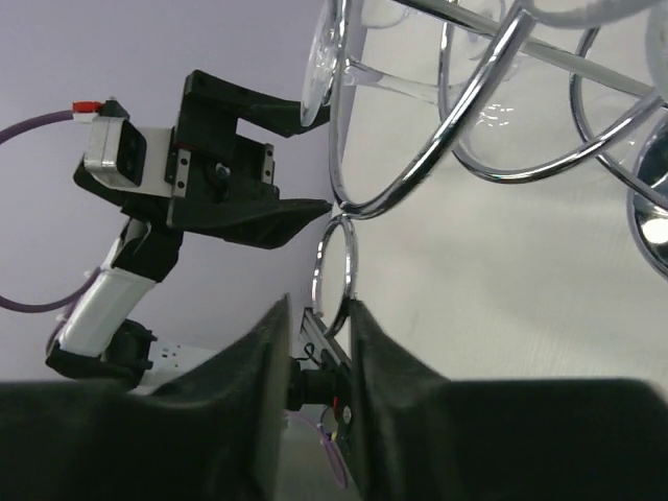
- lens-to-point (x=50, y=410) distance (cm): 3
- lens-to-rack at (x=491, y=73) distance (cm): 8
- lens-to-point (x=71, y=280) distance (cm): 83
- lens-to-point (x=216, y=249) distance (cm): 94
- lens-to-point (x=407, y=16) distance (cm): 67
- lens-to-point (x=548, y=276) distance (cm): 35
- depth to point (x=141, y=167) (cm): 32
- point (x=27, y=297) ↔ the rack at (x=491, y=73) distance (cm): 99
